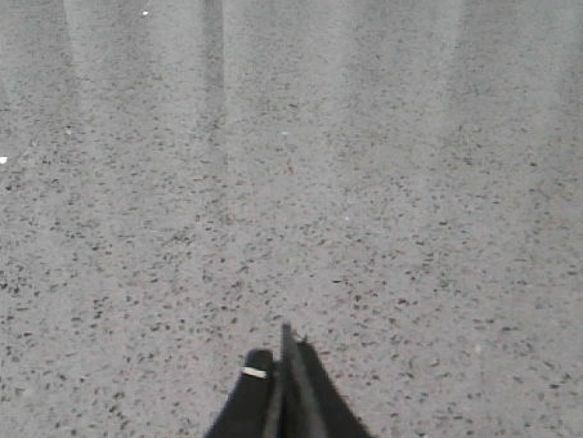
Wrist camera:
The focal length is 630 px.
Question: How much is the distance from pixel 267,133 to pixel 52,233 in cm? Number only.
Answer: 12.1

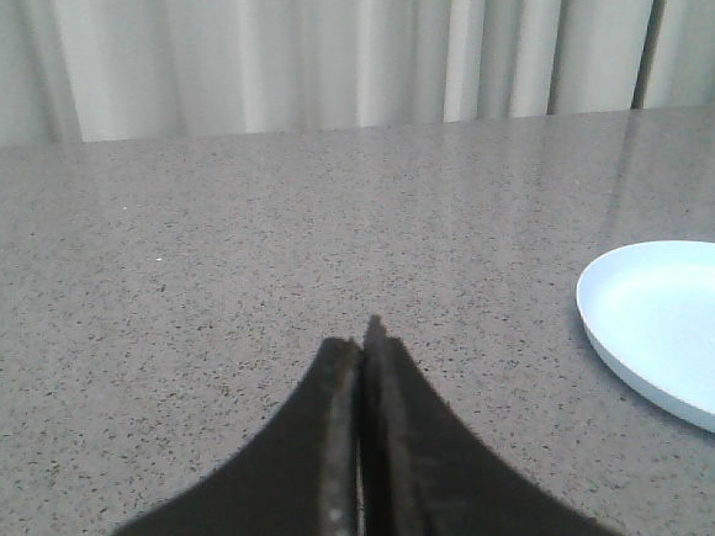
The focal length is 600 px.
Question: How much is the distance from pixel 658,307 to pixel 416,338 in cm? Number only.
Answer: 16.1

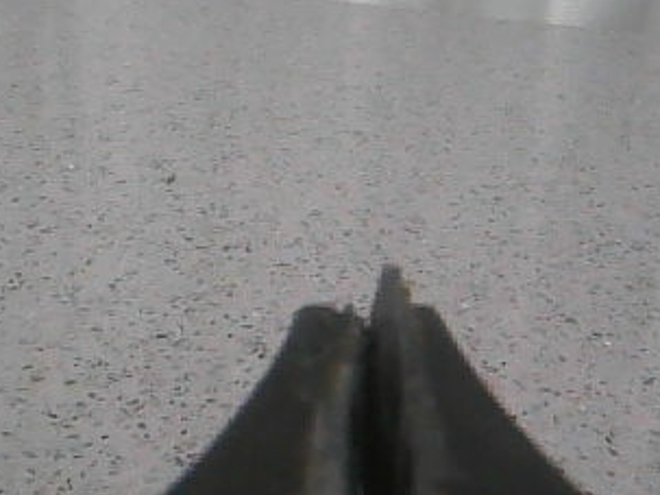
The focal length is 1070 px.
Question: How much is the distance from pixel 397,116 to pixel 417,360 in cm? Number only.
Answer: 39.8

